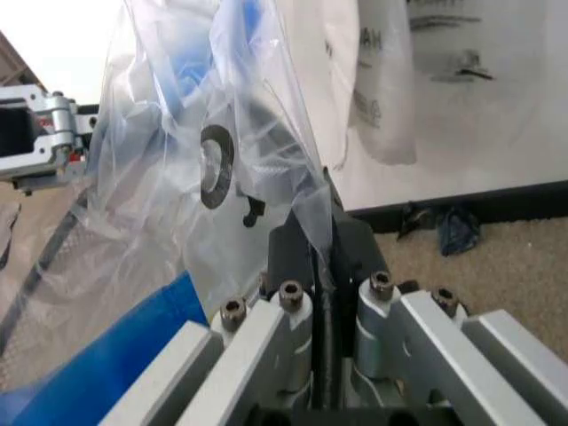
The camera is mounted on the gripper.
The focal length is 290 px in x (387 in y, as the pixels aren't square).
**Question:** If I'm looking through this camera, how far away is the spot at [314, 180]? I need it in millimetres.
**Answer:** 117

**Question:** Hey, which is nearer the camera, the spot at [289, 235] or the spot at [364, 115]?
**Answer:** spot at [289, 235]

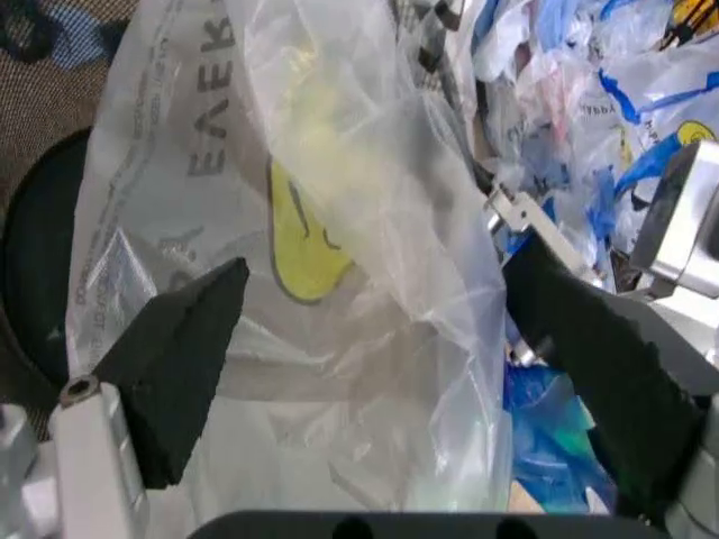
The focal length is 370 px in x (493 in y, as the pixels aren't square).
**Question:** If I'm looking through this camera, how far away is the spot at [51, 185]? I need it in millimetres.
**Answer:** 323

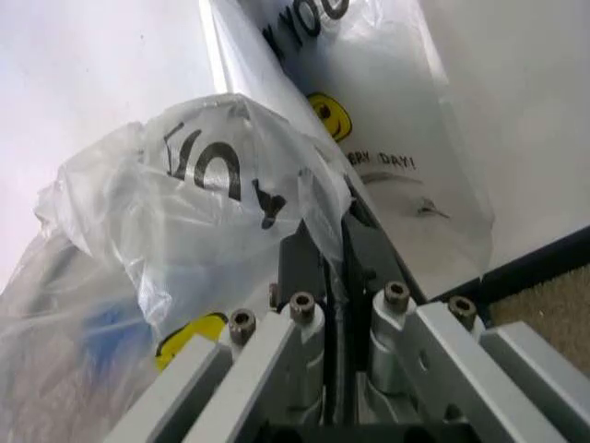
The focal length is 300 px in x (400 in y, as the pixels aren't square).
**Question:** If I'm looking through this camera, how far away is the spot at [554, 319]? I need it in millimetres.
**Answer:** 415

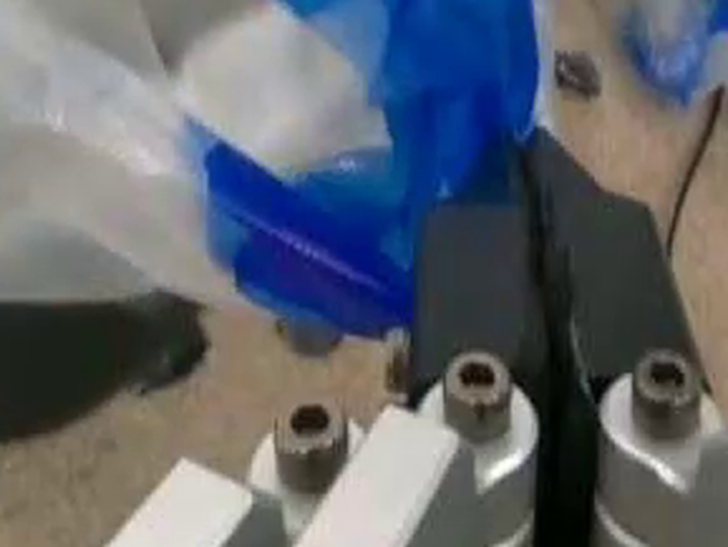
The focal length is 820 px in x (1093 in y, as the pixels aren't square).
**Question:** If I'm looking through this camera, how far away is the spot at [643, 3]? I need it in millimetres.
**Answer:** 801

